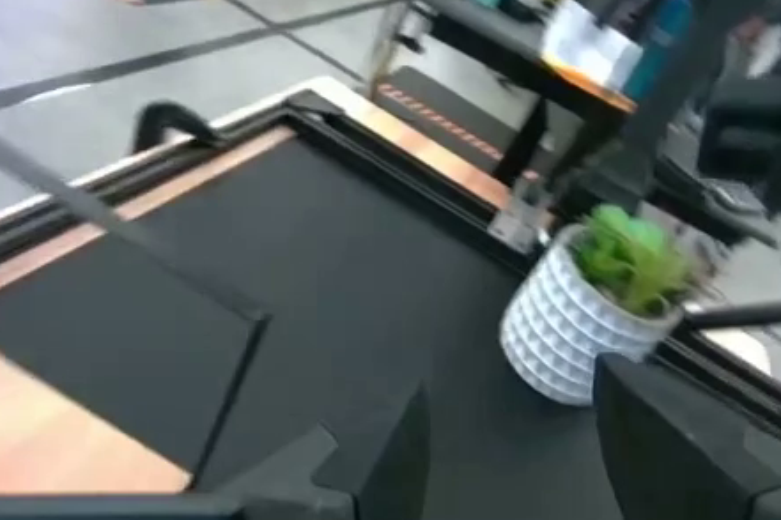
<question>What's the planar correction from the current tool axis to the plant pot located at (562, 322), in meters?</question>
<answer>right: 0.074m; down: 0.154m</answer>
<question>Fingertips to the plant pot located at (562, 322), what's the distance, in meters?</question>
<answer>0.400m</answer>
